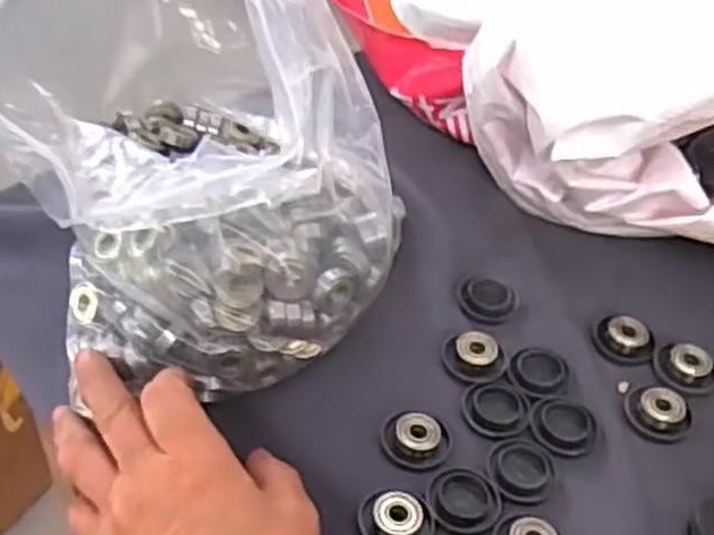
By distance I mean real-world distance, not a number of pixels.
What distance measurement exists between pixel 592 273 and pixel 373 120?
186 mm

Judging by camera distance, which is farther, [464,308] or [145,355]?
[464,308]

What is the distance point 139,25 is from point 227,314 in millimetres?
180

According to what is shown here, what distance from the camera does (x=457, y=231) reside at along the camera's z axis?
1.753ft

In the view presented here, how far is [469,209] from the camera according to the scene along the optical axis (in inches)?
21.64

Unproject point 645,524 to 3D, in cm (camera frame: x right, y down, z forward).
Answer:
(13.2, 11.9, 40.8)

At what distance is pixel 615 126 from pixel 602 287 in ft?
0.37

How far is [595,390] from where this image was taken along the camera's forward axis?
45.9cm

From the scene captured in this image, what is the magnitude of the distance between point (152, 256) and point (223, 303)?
0.134ft

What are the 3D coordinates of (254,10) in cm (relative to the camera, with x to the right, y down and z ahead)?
(-4.1, -10.2, 35.5)

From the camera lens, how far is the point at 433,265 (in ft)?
1.69

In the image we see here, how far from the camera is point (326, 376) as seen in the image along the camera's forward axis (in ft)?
1.48

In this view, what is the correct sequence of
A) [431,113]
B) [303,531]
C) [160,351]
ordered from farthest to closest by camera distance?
[431,113] → [160,351] → [303,531]

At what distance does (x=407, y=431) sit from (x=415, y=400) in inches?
0.85

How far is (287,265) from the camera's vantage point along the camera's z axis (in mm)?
386

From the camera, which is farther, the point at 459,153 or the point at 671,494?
the point at 459,153

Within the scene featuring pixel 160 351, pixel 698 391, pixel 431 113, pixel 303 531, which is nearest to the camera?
pixel 303 531

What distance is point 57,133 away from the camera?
16.48 inches

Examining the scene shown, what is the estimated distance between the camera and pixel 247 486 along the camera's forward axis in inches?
13.71

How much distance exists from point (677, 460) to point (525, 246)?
0.15 meters

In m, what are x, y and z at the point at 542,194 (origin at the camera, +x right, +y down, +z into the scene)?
(0.103, -0.040, 0.506)

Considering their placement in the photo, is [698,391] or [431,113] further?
[431,113]

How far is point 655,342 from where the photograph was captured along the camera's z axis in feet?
1.60
